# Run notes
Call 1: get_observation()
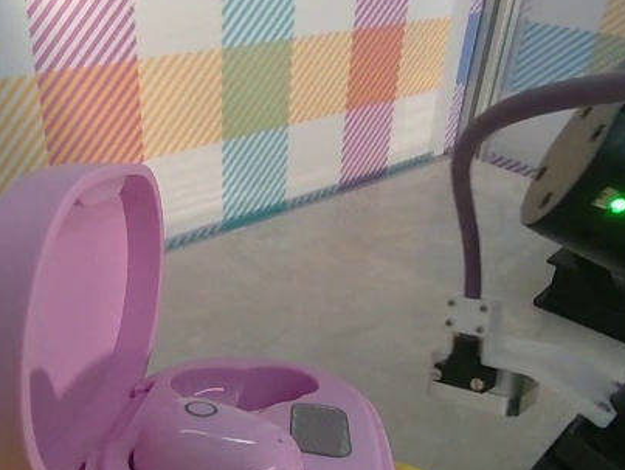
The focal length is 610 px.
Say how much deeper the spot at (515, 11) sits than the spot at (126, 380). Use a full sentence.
The front-to-back separation from the spot at (126, 380) back to the spot at (515, 11) is 72.1 cm.
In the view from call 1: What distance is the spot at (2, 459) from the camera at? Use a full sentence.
The spot at (2, 459) has a depth from the camera of 5.8 cm.
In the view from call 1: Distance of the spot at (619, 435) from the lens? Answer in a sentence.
The distance from the camera to the spot at (619, 435) comes out to 24.0 cm.
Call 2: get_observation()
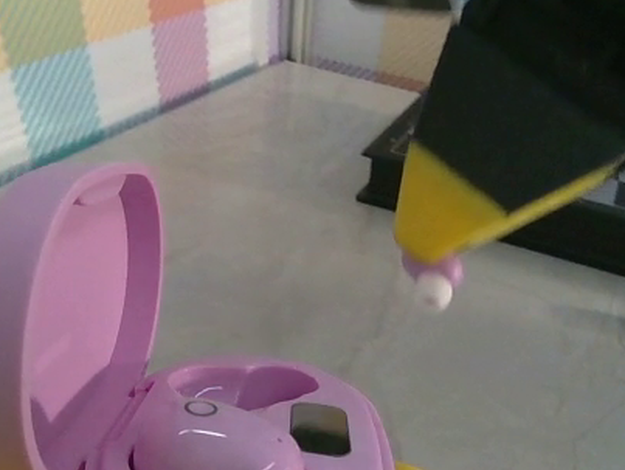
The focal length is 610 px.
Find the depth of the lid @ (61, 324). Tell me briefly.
The lid @ (61, 324) lies at roughly 8.4 cm from the camera.
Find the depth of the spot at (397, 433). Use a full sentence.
The camera sees the spot at (397, 433) at a depth of 31.2 cm.
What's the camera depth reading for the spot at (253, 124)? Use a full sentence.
From where the picture was taken, the spot at (253, 124) is about 62.7 cm away.
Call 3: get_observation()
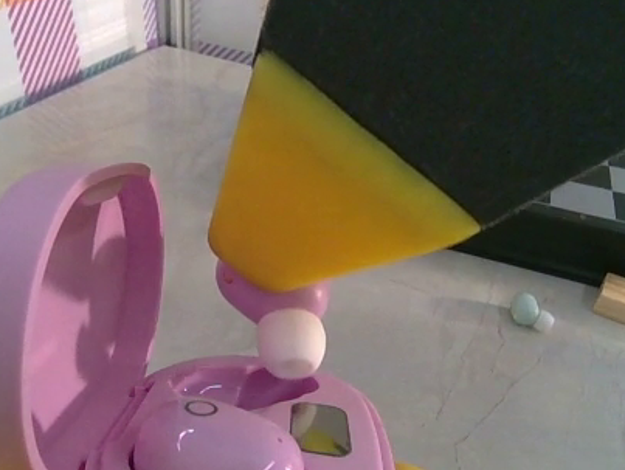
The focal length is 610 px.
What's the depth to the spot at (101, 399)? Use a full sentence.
From the viewpoint of this photo, the spot at (101, 399) is 9.0 cm away.
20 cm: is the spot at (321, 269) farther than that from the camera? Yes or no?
no
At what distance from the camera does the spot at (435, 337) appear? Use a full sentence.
The z-distance from the camera to the spot at (435, 337) is 36.1 cm.
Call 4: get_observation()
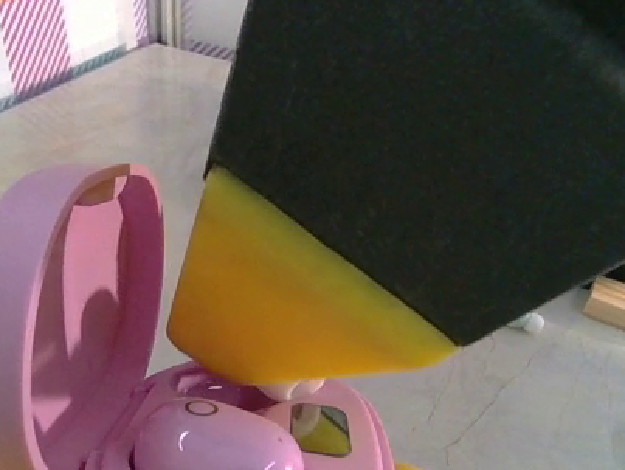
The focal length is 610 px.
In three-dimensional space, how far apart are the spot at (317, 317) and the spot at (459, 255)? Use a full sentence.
A straight line from the spot at (317, 317) to the spot at (459, 255) would be 1.7 cm long.
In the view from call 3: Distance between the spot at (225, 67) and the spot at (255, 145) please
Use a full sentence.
The real-world distance between the spot at (225, 67) and the spot at (255, 145) is approximately 65.1 cm.
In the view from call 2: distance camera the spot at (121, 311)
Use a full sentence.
Seen from the camera, the spot at (121, 311) lies at a depth of 10.4 cm.
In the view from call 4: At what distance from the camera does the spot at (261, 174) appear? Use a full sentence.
The spot at (261, 174) appears at a camera distance of 6.3 cm.
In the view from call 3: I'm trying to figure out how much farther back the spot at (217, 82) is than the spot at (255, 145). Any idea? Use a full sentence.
Behind the spot at (255, 145), at a greater camera distance, sits the spot at (217, 82), by 57.7 cm.
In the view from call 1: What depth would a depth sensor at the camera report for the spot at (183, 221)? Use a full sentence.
The camera sees the spot at (183, 221) at a depth of 59.6 cm.
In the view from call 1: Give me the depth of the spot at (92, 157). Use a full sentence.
Relative to the camera, the spot at (92, 157) sits at a depth of 50.2 cm.
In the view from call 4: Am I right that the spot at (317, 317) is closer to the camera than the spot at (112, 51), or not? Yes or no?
yes
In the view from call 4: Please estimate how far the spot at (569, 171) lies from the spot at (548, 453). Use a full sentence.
The direct distance between the spot at (569, 171) and the spot at (548, 453) works out to 27.9 cm.
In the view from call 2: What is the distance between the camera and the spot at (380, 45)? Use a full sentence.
Seen from the camera, the spot at (380, 45) lies at a depth of 81.6 cm.
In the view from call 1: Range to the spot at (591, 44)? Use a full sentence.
The estimated depth of the spot at (591, 44) from the camera is 78.1 cm.
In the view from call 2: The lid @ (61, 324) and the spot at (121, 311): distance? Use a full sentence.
Going straight from the lid @ (61, 324) to the spot at (121, 311) covers 2.1 cm.
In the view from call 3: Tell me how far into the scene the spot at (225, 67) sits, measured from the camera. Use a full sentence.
As far as I can tell, the spot at (225, 67) is 69.7 cm from the camera.
